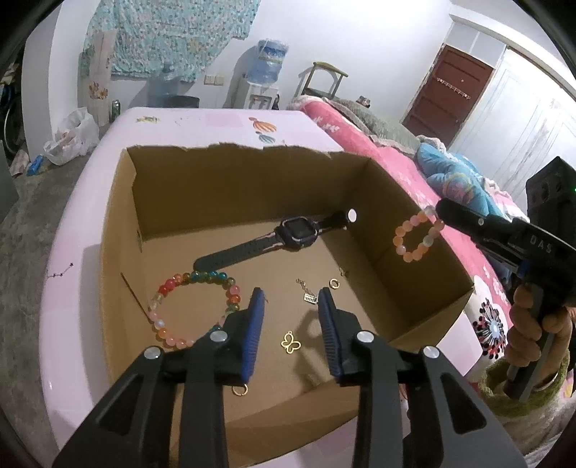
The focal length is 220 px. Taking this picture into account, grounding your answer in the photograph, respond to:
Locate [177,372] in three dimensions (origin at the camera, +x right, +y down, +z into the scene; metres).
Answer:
(-0.039, 0.046, 0.063)

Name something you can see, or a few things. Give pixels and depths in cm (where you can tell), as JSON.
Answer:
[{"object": "pink bracelet", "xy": [417, 236]}, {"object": "box", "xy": [248, 187], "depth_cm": 23.2}]

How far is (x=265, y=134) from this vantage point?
1.546ft

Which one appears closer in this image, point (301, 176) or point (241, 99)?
point (301, 176)

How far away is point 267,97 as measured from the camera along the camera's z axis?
4.872ft

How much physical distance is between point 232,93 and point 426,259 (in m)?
1.938

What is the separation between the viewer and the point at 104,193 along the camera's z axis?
0.733 feet

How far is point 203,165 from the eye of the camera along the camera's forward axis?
0.186 metres

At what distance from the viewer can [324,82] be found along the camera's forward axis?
1684mm

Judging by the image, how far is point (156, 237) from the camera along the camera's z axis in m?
0.218

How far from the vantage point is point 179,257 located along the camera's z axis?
21.4cm

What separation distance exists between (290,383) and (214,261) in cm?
14.4

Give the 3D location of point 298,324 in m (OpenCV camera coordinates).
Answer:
(0.011, 0.081, 0.213)

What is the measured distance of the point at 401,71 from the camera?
5.657 ft

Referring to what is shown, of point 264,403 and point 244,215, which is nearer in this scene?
point 264,403

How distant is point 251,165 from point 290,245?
0.106 metres

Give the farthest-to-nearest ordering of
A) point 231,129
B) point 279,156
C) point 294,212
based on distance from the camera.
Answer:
1. point 231,129
2. point 294,212
3. point 279,156

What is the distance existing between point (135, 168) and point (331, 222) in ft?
0.864
